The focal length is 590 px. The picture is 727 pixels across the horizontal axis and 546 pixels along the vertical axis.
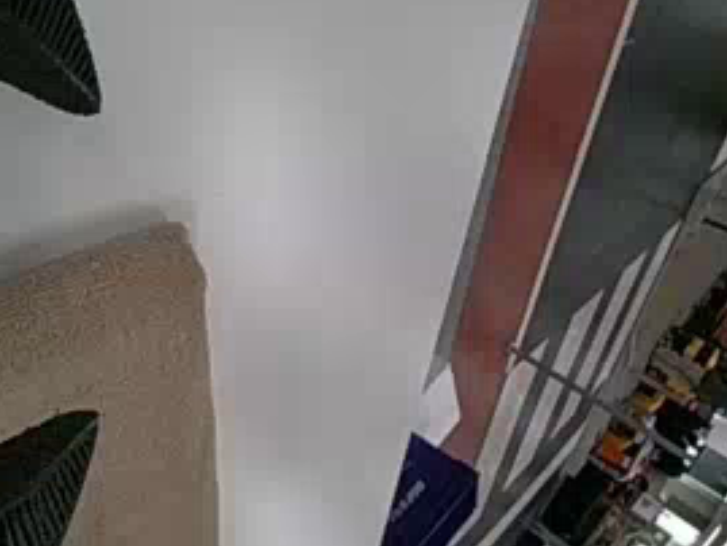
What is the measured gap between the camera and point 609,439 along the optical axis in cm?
833.9

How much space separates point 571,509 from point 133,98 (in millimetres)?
9388

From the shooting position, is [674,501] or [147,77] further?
[674,501]

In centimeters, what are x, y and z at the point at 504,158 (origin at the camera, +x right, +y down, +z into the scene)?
(59.5, -49.0, 251.6)

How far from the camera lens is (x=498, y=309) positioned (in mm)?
3333

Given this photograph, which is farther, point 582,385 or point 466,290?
point 582,385

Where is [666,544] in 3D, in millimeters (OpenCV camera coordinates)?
(4177, 3763, 8326)

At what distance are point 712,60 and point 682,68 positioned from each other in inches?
23.76

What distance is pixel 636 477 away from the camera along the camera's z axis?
336.78 inches

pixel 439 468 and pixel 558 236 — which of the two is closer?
pixel 439 468

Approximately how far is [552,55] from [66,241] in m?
2.493

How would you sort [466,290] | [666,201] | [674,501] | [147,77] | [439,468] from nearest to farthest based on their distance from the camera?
[147,77] → [439,468] → [466,290] → [666,201] → [674,501]

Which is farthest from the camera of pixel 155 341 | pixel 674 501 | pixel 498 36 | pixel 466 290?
pixel 674 501

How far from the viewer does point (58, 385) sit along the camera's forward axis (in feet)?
0.958

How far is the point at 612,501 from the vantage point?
8487 mm

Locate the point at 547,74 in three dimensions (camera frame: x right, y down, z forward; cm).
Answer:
(76.2, -82.8, 245.6)

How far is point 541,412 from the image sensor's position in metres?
5.304

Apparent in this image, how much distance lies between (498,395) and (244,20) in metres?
4.086

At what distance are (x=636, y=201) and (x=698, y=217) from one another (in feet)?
7.428

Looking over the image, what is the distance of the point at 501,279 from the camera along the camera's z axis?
314.6 centimetres

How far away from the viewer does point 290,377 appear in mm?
474

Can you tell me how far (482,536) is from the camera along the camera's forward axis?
589.3 centimetres

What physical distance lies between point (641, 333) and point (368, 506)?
707.6 cm
